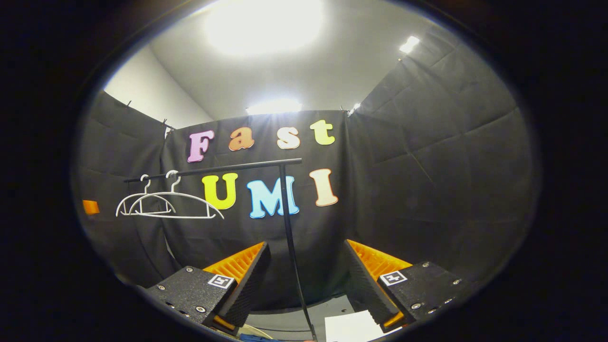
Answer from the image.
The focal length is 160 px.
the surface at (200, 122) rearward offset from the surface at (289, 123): 1.17m
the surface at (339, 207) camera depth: 1.07m
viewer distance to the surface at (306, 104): 3.11m
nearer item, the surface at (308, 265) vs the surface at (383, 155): the surface at (383, 155)
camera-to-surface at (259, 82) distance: 2.14m
